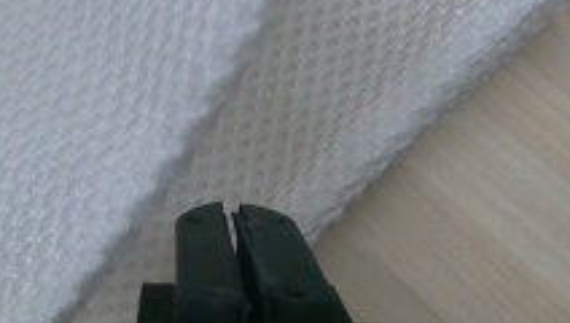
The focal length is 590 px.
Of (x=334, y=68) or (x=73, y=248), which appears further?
(x=334, y=68)

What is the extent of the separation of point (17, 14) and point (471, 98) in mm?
98

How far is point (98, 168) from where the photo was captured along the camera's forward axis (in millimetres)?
102

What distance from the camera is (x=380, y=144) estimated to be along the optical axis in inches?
4.52

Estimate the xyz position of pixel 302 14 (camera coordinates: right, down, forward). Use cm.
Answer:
(0.3, -3.0, 12.7)

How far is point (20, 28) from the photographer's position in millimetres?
117

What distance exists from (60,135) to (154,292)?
0.131ft

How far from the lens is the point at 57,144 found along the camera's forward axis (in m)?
0.105

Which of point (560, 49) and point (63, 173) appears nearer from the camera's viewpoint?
point (63, 173)

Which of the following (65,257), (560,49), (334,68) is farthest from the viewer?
(560,49)

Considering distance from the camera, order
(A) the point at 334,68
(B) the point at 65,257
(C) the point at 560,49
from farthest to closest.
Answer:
1. (C) the point at 560,49
2. (A) the point at 334,68
3. (B) the point at 65,257

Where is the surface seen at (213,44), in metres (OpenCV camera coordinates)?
(-0.013, -0.021, 0.110)

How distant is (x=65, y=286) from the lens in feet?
0.305

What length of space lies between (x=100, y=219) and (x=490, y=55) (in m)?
0.078

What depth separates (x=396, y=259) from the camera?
0.426 ft

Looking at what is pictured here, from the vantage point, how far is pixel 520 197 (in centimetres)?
13.5

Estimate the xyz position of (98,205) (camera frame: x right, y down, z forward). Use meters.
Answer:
(-0.033, 0.008, 0.099)

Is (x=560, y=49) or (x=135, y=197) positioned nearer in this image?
(x=135, y=197)

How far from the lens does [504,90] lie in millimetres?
142

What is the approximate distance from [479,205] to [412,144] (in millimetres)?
22

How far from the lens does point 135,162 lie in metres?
0.102
